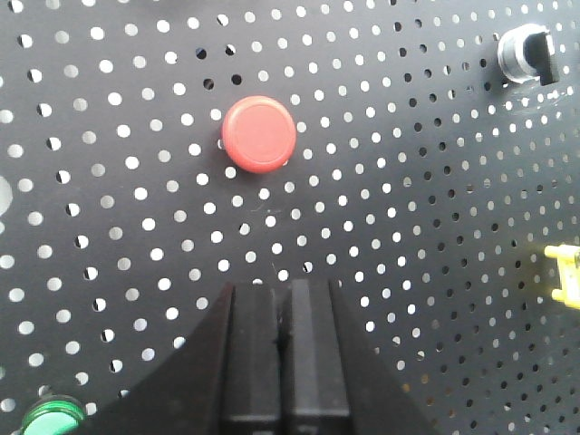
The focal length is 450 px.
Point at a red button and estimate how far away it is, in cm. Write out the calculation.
Pixel: (260, 135)
Endpoints: (231, 106), (286, 161)
Span in the image = sqrt((286 - 231)**2 + (161 - 106)**2) = 78 px
Actual span ~ 4.1 cm
Distance = focal length * actual span / span in the image = 450 * 4.1 / 78 = 23.7 cm
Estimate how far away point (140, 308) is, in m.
0.232
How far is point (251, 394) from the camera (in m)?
0.076
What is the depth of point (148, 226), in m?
0.233
